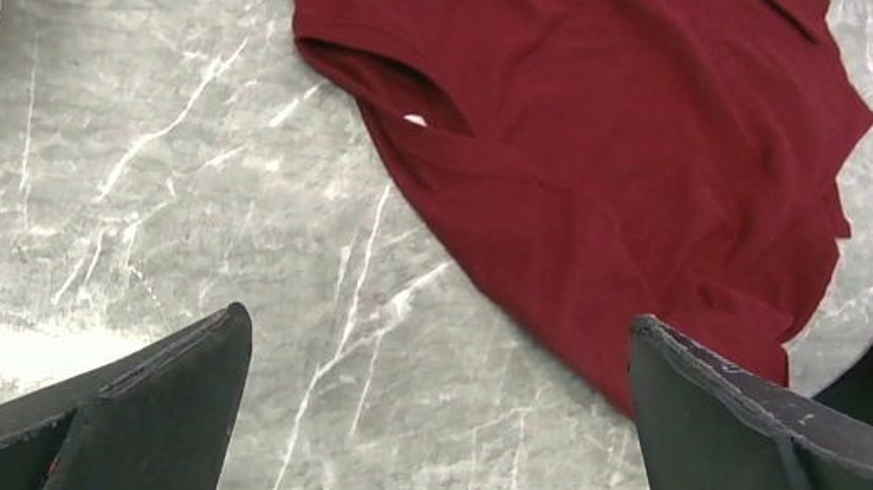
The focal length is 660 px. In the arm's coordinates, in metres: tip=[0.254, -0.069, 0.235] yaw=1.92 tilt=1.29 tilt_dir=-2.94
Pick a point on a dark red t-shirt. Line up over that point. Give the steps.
Dark red t-shirt: at (620, 118)
Going straight down, the gripper lands at: (255, 422)
Gap right in the image ≈ 0.246 m
Gap up in the image ≈ 0.247 m
Image right, in the arm's axes = (cos(yaw), sin(yaw)) = (cos(1.92), sin(1.92)) = (-0.342, 0.940)
Image up, in the arm's axes = (-sin(yaw), cos(yaw)) = (-0.940, -0.342)
Move = gap right × image right + gap up × image up = 0.246 × (-0.342, 0.940) + 0.247 × (-0.940, -0.342) = (-0.316, 0.147) m
Target = tip + move = (0.254, -0.069) + (-0.316, 0.147) = (-0.062, 0.078) m
Distance to move = √((-0.316)² + 0.147²) = 0.349 m
Lined up before the move (within 0.02 m)? 0.349 ≥ 0.02, so no
